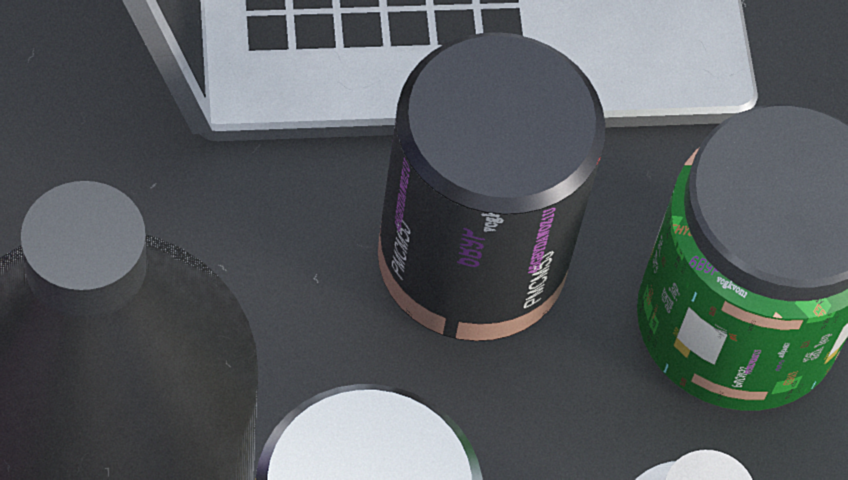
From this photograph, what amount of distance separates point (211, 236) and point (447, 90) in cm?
13.7

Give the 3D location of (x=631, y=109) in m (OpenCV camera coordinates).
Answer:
(0.083, -0.052, 0.974)

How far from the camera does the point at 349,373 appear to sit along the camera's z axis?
92.4 centimetres

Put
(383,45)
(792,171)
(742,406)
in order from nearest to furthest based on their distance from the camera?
(792,171)
(742,406)
(383,45)

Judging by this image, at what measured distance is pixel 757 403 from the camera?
0.917 m

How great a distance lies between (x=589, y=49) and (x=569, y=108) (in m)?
0.134

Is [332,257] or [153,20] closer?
[153,20]

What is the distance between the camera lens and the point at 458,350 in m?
0.932

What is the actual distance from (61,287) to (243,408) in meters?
0.087

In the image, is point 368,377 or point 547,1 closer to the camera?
point 368,377

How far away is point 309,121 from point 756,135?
0.190 meters

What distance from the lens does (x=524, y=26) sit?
989 millimetres

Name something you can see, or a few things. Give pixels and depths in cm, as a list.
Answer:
- jar (753,261): 84.0 cm

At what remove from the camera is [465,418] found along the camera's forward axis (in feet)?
3.014

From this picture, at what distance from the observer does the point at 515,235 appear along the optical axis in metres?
0.855

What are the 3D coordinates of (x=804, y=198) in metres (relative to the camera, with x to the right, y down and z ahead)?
(0.133, -0.015, 0.853)

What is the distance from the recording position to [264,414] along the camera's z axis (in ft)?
2.995

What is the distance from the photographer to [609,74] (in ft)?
3.220
